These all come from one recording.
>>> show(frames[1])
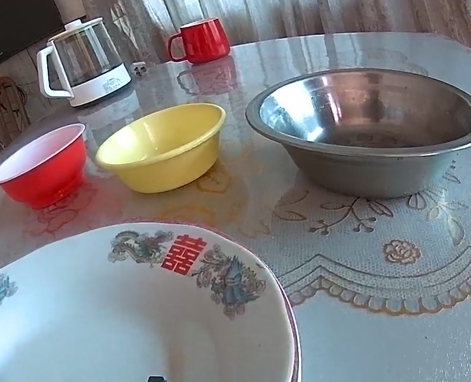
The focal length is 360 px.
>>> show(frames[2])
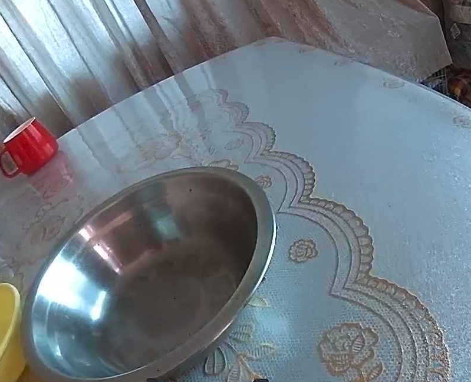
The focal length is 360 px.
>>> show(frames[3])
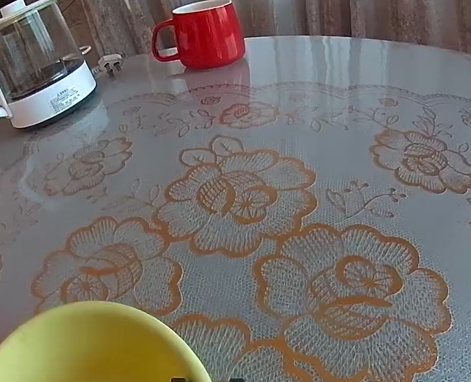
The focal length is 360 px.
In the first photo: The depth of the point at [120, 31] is 1791 millimetres.
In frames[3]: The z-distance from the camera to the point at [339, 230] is 225 millimetres.
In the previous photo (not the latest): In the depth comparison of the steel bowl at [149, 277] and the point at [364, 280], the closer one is the point at [364, 280].
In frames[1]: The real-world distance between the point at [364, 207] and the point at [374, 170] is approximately 36 millimetres.
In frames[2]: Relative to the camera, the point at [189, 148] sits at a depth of 425 millimetres.
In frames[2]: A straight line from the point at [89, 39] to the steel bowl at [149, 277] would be 1651 millimetres long.
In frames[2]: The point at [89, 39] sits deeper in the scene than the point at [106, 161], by 1052 millimetres.
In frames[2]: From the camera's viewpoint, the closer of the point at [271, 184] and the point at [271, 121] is the point at [271, 184].
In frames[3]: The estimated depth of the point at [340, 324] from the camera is 174 millimetres.
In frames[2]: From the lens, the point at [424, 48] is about 1604 millimetres away.
